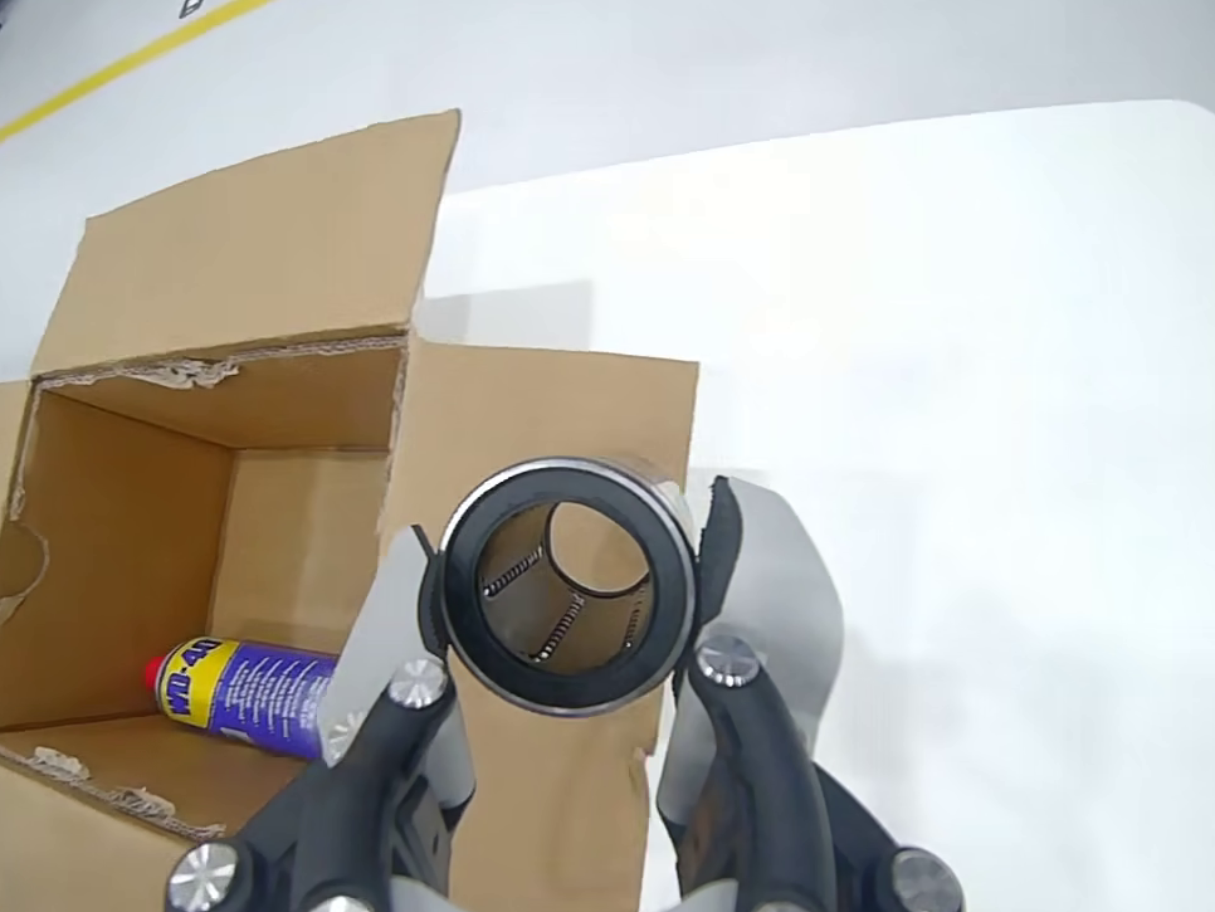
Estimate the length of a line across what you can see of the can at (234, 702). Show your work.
True span ~ 6.1 cm
Endpoints: (228, 737), (245, 643)
Span in the image = sqrt((245 - 228)**2 + (737 - 643)**2) = 96 px
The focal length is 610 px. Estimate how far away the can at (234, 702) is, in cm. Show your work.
Depth = focal length * true span / span in the image = 610 * 6.1 / 96 = 38.8 cm
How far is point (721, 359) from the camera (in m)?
0.367
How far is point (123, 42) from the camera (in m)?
2.002
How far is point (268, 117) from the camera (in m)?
1.587
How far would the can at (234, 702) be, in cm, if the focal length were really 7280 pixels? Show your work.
Depth = focal length * true span / span in the image = 7280 * 6.1 / 96 = 462.6 cm
